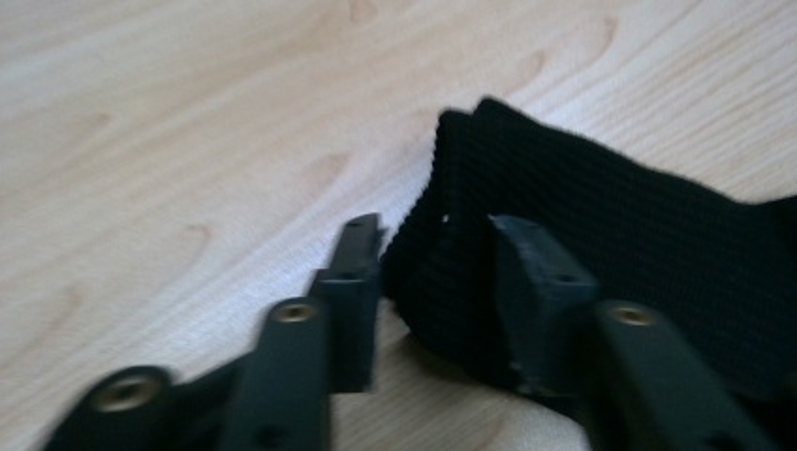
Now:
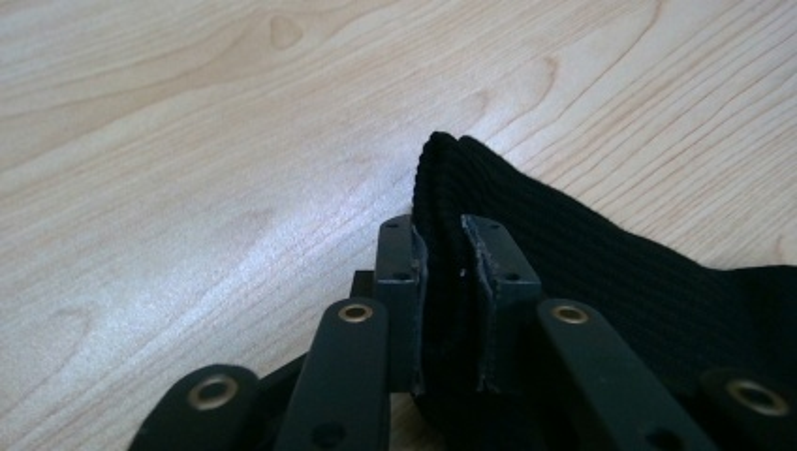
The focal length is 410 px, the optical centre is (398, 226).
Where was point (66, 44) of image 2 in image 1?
[192, 28]
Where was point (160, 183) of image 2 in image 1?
[260, 132]
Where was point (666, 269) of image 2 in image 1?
[724, 210]
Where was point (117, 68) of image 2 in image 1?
[228, 44]
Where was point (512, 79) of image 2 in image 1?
[569, 39]
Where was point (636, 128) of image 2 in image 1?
[699, 80]
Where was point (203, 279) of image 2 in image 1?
[293, 206]
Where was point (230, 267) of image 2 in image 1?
[314, 198]
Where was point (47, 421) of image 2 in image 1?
[179, 305]
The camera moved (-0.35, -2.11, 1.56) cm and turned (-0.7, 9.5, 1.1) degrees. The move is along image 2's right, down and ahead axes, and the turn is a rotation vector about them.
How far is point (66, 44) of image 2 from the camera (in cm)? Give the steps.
Same point in image 1: (192, 28)
Lens distortion: small
Corrected for the turn = (192, 28) rotated by (0.7, -9.5, -1.1) degrees = (92, 5)
Shift in y = 5 − 44 = -39 px
Pixels from centre = 5 − 226 = -221 px
Depth = (focal length × move down − pixels from centre × move ahead) ÷ shift = (410 × (-2.11) − (-221) × 1.56) ÷ (-39) = (-865.1 − (-344.76)) ÷ (-39) = -520.34 ÷ (-39) = 13.3 cm
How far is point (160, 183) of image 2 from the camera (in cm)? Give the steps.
Same point in image 1: (260, 132)
Lens distortion: small
Corrected for the turn = (260, 132) rotated by (0.7, -9.5, -1.1) degrees = (176, 123)
Shift in y = 123 − 183 = -60 px
Pixels from centre = 123 − 226 = -103 px
Depth = (focal length × move down − pixels from centre × move ahead) ÷ shift = (410 × (-2.11) − (-103) × 1.56) ÷ (-60) = (-865.1 − (-160.68)) ÷ (-60) = -704.42 ÷ (-60) = 11.7 cm
